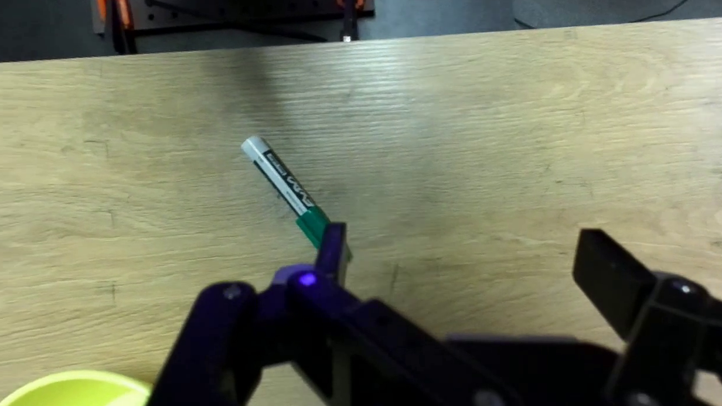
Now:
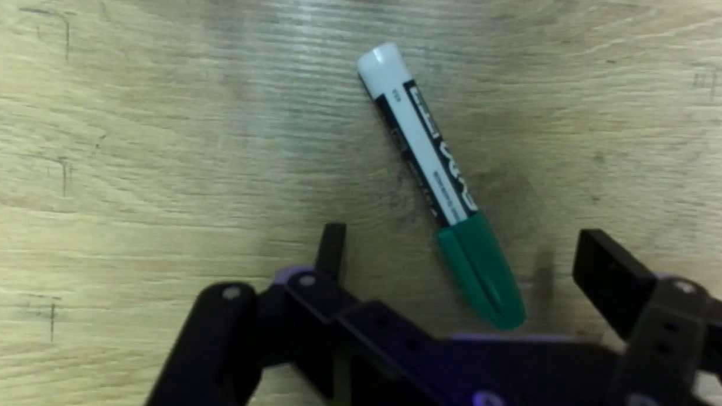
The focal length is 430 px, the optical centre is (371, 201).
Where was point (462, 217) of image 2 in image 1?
[304, 210]
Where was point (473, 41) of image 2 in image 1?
[304, 123]
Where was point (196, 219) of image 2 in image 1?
[179, 231]
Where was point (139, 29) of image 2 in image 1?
[140, 142]
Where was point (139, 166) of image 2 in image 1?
[148, 209]
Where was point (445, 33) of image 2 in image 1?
[289, 121]
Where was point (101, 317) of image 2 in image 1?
[137, 288]
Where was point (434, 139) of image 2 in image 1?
[283, 176]
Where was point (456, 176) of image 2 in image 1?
[298, 191]
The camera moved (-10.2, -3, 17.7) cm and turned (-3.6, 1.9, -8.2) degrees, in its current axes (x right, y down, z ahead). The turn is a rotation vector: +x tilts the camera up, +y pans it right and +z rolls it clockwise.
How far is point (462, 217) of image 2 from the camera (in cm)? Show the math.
Same point in image 1: (304, 210)
Lens distortion: small
Without the rotation = (304, 210) rotated by (3.6, -1.9, 8.2) degrees = (291, 172)
Parallax in x = 291 - 462 = -171 px
Pixels from centre = 291 - 371 = -80 px
Depth = (focal length * move right - pixels from centre * move ahead) / parallax = (430 * (-10.2) - (-80) * 17.7) / (-171) = (-4386 - (-1416)) / (-171) = -2970 / (-171) = 17.4 cm
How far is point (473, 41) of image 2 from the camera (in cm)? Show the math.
Same point in image 1: (304, 123)
Lens distortion: small
Without the rotation = (304, 123) rotated by (3.6, -1.9, 8.2) degrees = (302, 84)
Parallax in x = 302 - 473 = -171 px
Pixels from centre = 302 - 371 = -69 px
Depth = (focal length * move right - pixels from centre * move ahead) / parallax = (430 * (-10.2) - (-69) * 17.7) / (-171) = (-4386 - (-1221.3)) / (-171) = -3164.7 / (-171) = 18.5 cm
